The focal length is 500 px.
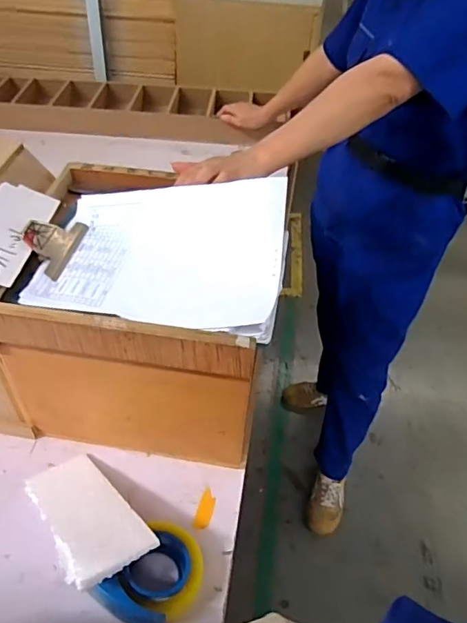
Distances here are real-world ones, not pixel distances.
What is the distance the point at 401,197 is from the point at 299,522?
3.264 feet

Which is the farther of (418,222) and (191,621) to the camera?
(418,222)

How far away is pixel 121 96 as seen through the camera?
1566 mm

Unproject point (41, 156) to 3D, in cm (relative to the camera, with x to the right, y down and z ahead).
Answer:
(-53.5, -42.5, 140.2)

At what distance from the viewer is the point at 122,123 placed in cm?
144.8

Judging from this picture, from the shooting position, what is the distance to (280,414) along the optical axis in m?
1.730

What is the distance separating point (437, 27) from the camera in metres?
0.844

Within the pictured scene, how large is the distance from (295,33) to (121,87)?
54.4cm

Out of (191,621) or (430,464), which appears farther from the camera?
(430,464)

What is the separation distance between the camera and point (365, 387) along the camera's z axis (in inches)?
52.12

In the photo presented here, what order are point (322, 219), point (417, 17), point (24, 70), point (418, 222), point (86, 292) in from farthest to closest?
1. point (24, 70)
2. point (322, 219)
3. point (418, 222)
4. point (417, 17)
5. point (86, 292)

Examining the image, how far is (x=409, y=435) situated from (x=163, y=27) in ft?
5.052

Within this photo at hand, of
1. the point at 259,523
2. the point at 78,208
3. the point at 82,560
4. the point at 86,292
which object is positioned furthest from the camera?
the point at 259,523

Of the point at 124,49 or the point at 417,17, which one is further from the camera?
the point at 124,49

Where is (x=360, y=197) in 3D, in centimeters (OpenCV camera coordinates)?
(26.3, -23.2, 109.2)

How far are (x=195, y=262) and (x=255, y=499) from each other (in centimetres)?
101.7

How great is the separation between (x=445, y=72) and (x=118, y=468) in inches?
31.37

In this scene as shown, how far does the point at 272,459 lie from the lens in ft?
5.164

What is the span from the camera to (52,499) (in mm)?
622

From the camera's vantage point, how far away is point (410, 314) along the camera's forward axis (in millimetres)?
1210

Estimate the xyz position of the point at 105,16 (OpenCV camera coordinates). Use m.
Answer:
(-0.408, -0.915, 1.645)

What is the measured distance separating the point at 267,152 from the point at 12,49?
1544 millimetres

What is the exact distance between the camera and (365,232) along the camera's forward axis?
1112 mm
